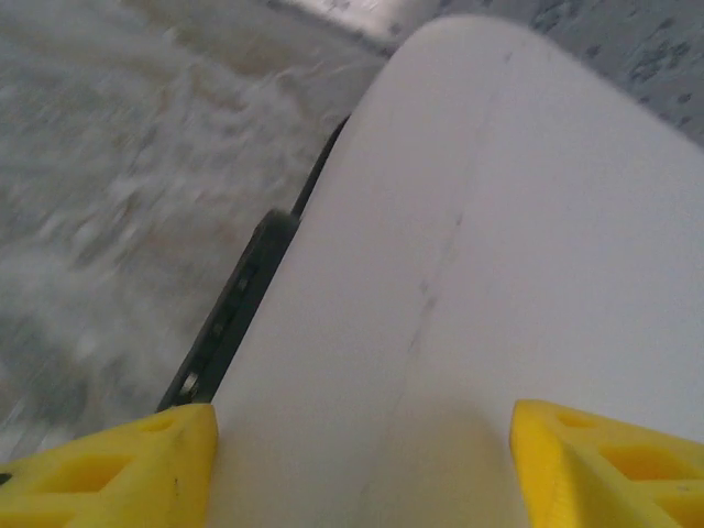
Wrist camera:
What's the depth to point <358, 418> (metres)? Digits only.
0.101
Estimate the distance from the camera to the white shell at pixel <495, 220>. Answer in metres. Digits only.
0.131
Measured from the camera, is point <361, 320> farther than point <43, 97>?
No.
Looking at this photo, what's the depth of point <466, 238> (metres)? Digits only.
0.126
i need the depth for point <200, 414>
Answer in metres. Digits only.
0.085
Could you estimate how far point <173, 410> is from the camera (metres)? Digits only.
0.085
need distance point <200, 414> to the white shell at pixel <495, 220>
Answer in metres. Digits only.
0.096
